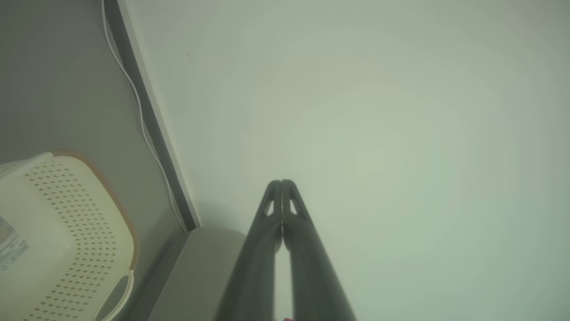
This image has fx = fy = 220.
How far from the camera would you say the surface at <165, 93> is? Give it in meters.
That's 0.674 metres.

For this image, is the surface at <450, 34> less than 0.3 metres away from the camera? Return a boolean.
false

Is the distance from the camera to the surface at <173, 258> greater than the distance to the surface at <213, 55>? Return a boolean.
true

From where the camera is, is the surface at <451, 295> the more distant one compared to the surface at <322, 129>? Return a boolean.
true

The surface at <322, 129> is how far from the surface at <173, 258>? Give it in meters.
~0.666 metres

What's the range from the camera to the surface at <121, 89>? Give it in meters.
Approximately 0.622 metres.

